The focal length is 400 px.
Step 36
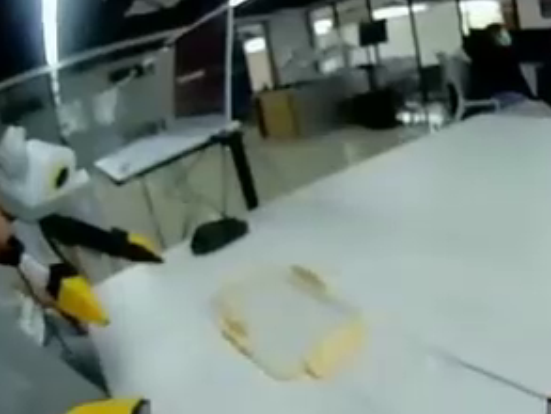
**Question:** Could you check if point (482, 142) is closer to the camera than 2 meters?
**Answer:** Yes.

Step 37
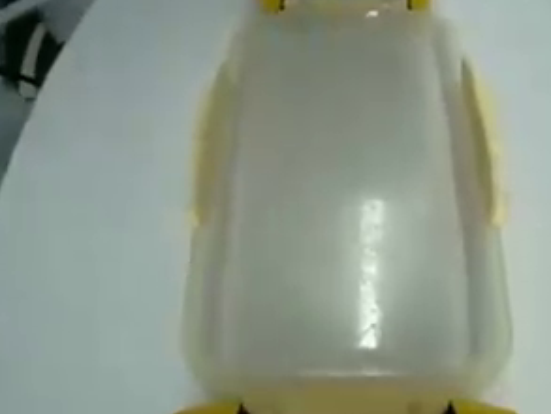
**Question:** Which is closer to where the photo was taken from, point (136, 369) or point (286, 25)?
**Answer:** Point (136, 369).

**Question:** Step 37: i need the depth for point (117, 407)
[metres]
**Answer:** Roughly 0.131 meters.

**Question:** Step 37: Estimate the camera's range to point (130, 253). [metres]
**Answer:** Roughly 0.155 meters.

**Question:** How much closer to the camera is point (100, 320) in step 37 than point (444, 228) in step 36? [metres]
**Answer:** 0.344 meters.

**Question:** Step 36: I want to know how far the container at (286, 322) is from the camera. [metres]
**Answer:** Roughly 0.388 meters.

